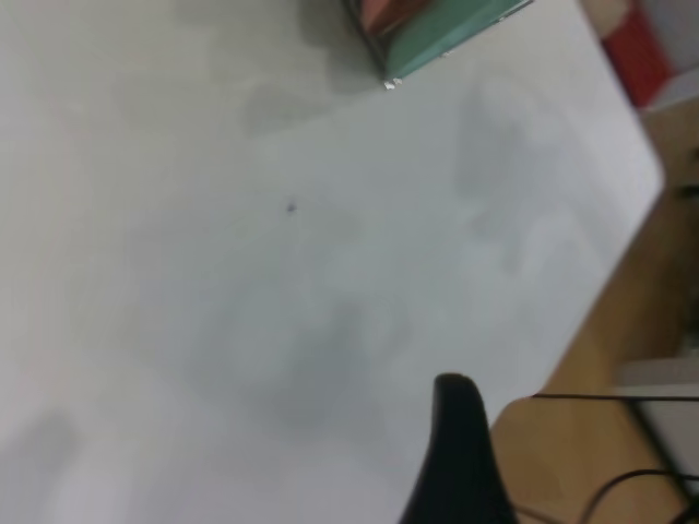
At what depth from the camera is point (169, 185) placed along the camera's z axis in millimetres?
397

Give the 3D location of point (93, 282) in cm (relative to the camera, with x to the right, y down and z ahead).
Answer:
(-14.0, 0.6, 35.8)

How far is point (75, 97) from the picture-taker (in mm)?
369

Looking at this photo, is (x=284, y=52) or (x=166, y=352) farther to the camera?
(x=284, y=52)

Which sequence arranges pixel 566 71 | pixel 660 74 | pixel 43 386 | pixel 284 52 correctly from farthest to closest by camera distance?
pixel 660 74 → pixel 566 71 → pixel 284 52 → pixel 43 386

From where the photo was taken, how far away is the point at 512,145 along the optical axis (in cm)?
63.7

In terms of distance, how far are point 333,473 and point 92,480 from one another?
15.5 centimetres

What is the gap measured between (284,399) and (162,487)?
0.091 m

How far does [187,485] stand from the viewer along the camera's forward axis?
37.5 cm

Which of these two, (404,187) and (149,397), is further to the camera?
(404,187)

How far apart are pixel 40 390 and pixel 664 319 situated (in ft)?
7.183

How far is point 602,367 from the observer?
1908mm

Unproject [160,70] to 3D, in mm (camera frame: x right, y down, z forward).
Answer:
(-118, -120, 405)

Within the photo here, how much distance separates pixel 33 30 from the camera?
359 millimetres

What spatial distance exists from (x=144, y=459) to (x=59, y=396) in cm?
5.7

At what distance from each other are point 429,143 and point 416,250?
0.097m

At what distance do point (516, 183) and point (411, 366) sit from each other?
22.7 cm

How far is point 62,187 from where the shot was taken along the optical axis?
0.356 meters

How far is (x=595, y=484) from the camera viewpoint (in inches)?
70.35

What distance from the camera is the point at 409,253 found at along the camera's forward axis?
0.518 meters

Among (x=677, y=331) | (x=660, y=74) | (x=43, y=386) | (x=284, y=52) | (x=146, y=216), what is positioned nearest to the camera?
(x=43, y=386)

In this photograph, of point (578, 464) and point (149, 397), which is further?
point (578, 464)

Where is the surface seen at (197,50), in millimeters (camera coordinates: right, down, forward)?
(-101, -138, 425)
